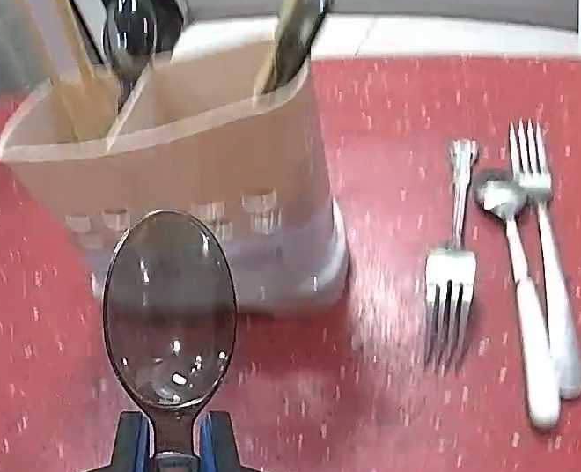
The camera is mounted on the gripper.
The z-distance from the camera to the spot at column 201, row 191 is 24.5 centimetres.
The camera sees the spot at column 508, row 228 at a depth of 30.8 centimetres.
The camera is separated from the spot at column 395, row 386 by 25.8 centimetres.
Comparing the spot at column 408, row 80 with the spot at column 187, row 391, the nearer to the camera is the spot at column 187, row 391.
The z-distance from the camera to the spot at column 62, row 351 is 31.4 centimetres.
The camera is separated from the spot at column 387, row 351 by 27.4 centimetres.
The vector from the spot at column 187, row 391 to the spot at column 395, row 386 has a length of 16.2 centimetres.
